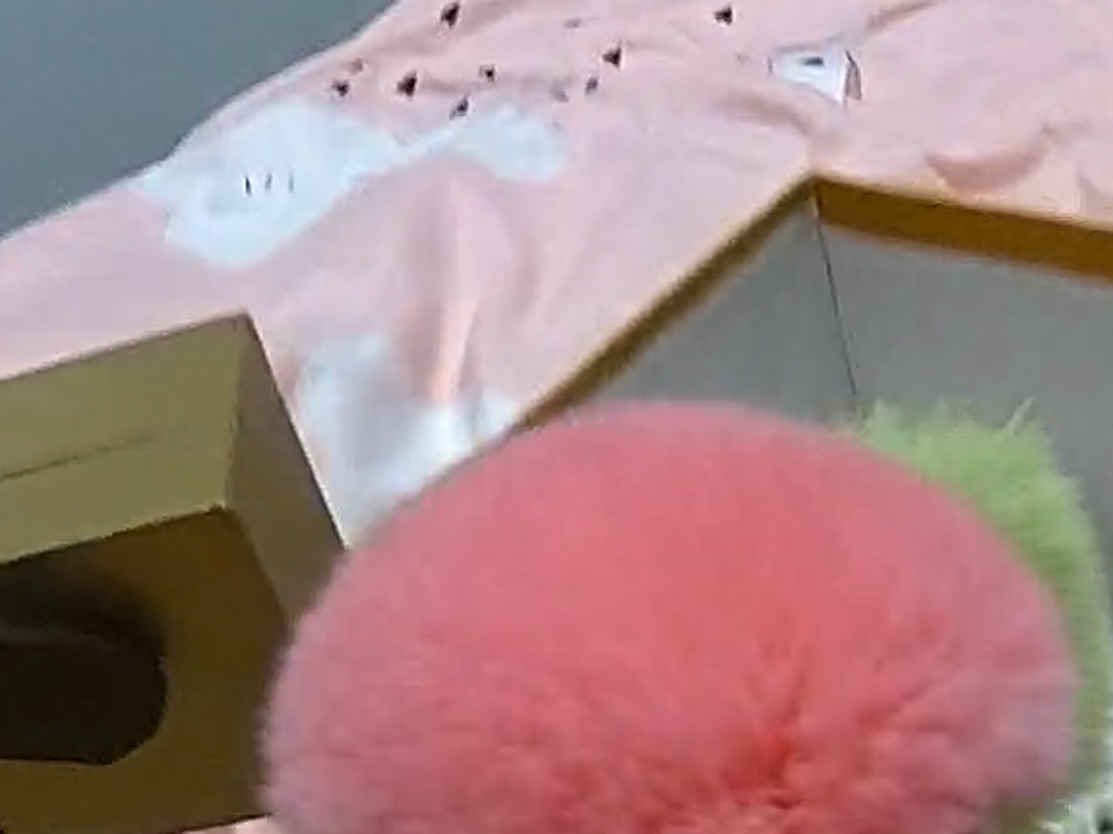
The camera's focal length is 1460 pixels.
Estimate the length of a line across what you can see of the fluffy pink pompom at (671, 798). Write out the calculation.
True size: about 6.4 cm
Edges: (266, 798), (1069, 798)
Size in pixels = 1069 - 266 = 803 px
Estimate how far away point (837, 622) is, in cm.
10.7
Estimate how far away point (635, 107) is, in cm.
65.0
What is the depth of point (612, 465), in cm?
11.6
